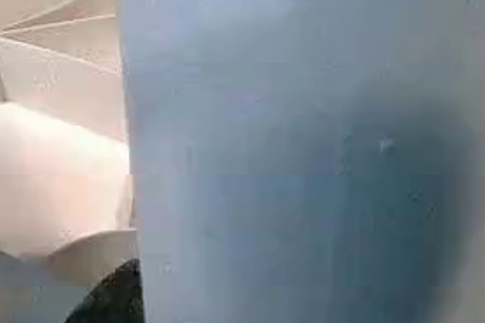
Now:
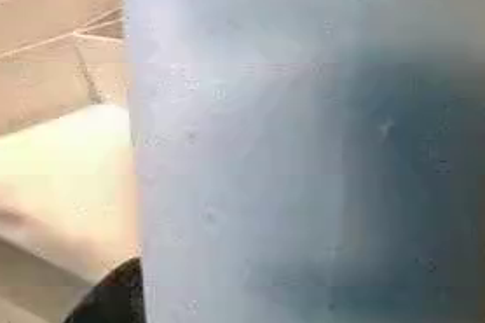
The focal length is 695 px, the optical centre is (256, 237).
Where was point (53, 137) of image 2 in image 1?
out of view
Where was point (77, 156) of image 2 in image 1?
out of view
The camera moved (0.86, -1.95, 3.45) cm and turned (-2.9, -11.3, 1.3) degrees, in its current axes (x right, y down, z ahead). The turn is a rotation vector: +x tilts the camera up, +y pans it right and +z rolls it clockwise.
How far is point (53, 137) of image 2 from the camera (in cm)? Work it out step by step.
In image 1: out of view, so can't triangulate
Estimated depth ≈ 34.7 cm
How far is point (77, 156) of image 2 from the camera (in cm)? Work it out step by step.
In image 1: out of view, so can't triangulate
Estimated depth ≈ 32.8 cm
